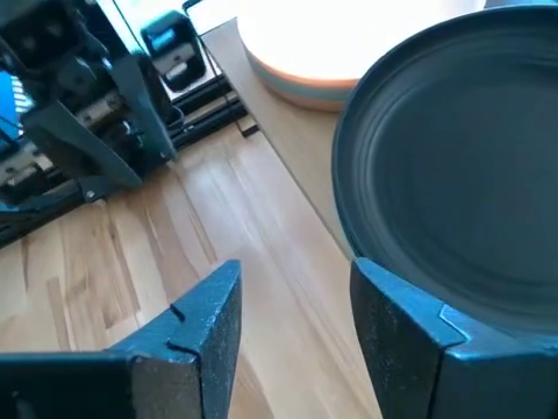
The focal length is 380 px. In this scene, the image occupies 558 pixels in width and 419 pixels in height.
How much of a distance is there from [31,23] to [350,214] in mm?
222

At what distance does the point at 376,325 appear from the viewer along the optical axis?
0.287 feet

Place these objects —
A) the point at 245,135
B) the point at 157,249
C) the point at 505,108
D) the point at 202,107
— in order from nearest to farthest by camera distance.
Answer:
the point at 505,108
the point at 157,249
the point at 245,135
the point at 202,107

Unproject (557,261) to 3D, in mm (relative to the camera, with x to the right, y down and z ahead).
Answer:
(132, 25, 184)

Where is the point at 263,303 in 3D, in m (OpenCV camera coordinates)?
(-0.017, 0.096, 0.385)

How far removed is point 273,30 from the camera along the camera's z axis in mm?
305

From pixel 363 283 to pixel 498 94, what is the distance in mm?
187

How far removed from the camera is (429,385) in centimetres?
6.6

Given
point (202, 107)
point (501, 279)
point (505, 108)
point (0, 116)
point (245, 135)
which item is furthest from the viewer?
point (0, 116)

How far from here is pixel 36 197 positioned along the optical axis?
482mm

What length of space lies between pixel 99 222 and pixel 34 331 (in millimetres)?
144

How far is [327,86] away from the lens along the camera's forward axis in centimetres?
26.8

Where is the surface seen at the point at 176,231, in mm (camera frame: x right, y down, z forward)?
(-124, 26, 447)

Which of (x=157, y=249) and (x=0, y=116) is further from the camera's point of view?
(x=0, y=116)

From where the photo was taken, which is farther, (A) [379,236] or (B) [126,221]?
(B) [126,221]

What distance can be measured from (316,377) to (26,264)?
0.388 m

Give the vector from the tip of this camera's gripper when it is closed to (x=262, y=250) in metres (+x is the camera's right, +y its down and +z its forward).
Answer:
(-0.025, 0.026, 0.304)

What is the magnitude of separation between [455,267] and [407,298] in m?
0.123

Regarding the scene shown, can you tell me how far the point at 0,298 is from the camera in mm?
448

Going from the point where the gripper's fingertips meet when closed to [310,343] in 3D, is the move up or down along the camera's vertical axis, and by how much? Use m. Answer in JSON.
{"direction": "down", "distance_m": 0.108}

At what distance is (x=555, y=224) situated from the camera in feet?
0.630

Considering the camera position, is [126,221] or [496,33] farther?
[126,221]

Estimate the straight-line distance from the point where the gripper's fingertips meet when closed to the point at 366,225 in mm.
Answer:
97

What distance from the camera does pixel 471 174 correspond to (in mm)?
210

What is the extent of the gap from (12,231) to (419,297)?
0.556 meters

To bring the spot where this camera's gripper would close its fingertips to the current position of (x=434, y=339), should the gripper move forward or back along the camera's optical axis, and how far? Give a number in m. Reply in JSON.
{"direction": "back", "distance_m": 0.045}

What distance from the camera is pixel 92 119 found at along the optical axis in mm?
260
